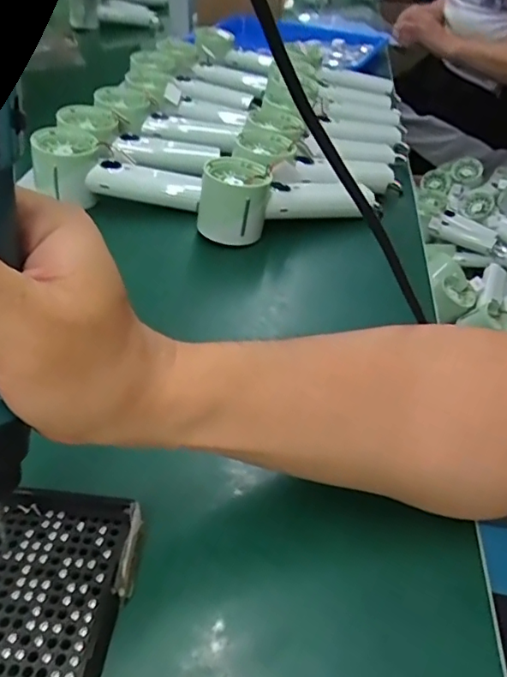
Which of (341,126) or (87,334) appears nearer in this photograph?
(87,334)

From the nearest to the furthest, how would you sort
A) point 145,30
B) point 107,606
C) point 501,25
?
1. point 107,606
2. point 501,25
3. point 145,30

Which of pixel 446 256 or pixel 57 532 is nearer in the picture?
pixel 57 532

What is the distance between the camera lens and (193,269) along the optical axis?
0.496 meters

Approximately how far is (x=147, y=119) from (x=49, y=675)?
0.571 m

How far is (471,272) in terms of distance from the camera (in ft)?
3.577

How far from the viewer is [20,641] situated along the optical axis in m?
0.235

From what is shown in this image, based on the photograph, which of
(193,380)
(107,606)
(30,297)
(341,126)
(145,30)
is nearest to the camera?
(30,297)

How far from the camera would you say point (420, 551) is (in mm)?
285

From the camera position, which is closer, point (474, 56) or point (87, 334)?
point (87, 334)

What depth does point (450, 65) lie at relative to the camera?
1.291 m

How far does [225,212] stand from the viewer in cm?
48.5

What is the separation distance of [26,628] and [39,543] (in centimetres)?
4.0

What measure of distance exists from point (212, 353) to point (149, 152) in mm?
415

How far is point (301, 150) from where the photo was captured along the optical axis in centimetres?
56.8

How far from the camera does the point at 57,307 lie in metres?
0.168

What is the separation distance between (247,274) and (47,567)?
0.997ft

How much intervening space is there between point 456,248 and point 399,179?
0.501 metres

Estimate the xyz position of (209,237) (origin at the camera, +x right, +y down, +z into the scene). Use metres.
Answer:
(-0.041, -0.095, 0.505)

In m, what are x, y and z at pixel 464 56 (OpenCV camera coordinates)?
(0.463, -0.619, 1.178)

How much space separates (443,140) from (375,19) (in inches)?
14.47

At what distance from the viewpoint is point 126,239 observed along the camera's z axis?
53.4 centimetres

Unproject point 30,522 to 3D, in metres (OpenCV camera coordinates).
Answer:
(-0.115, 0.094, 0.276)
